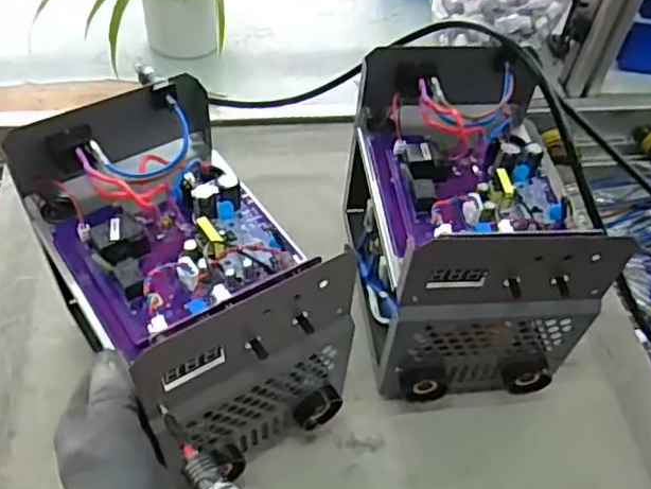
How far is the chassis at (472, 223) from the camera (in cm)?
54.4
